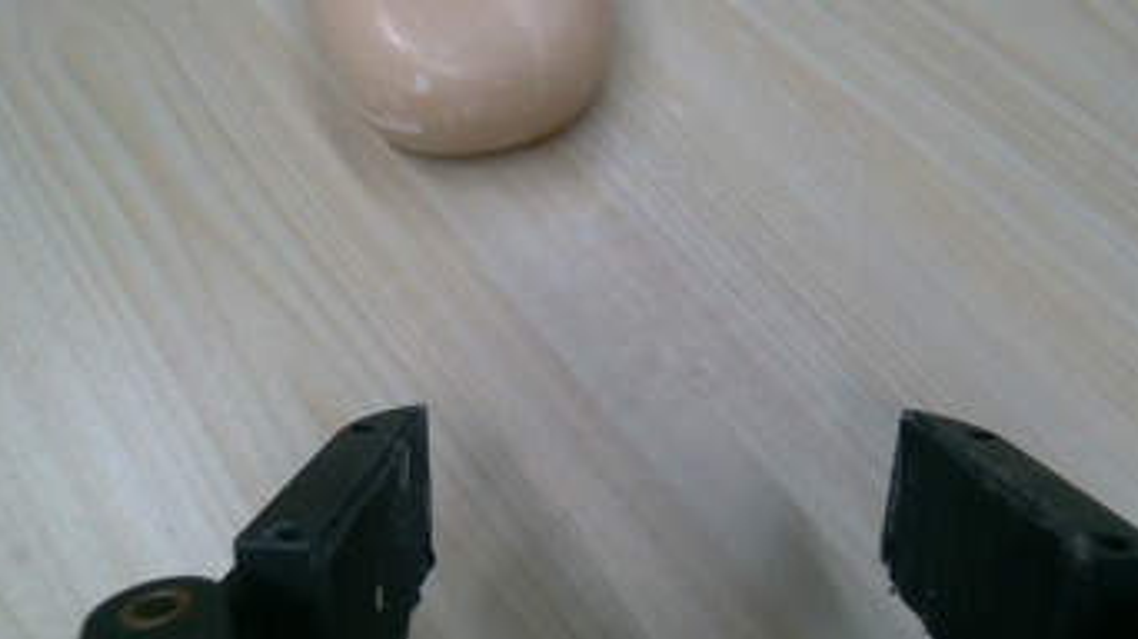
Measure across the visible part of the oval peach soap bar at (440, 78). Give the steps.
Real span ≈ 4.7 cm
Edge pixels: (341, 78), (600, 78)
Span in pixels = 600 - 341 = 259 px
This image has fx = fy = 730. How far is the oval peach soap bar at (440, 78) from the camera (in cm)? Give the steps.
Distance from the camera = focal length · real span / span in pixels = 730 · 4.7 / 259 = 13.2 cm
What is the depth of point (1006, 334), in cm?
13.3
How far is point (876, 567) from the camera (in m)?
0.121
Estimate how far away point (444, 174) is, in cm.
14.3
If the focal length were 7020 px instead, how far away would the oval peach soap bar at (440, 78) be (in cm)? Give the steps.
Distance from the camera = focal length · real span / span in pixels = 7020 · 4.7 / 259 = 127.4 cm
